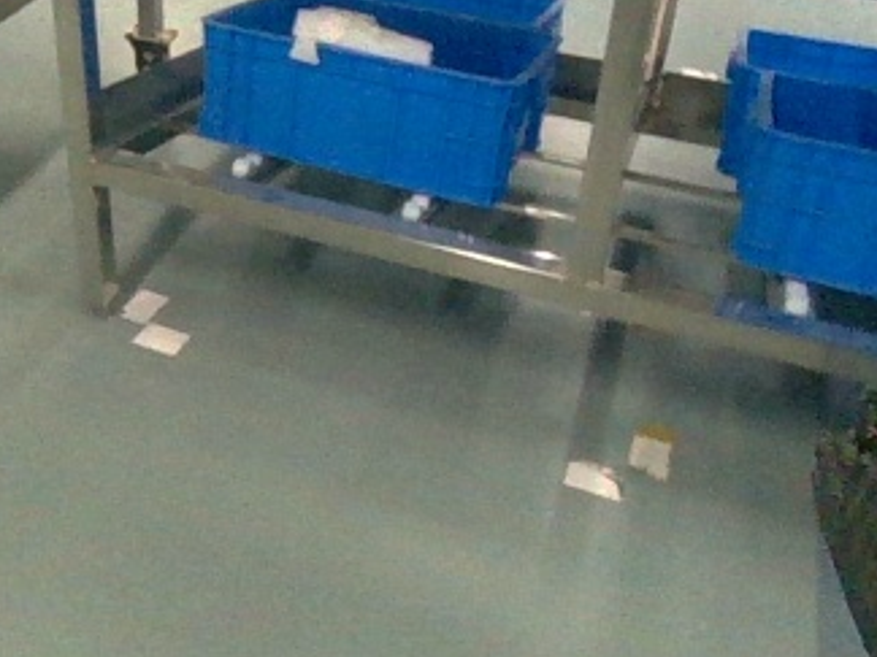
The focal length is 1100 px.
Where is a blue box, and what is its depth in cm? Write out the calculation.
Location: (439, 131)
Opposite edges: (205, 57), (528, 122)
Apparent span = sqrt((528 - 205)^2 + (122 - 57)^2) = 329 px
True span ≈ 42.3 cm
Depth = focal length * true span / apparent span = 1100 * 42.3 / 329 = 141.4 cm
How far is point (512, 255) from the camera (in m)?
1.26
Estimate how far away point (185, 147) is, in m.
1.66
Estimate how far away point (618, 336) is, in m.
1.55
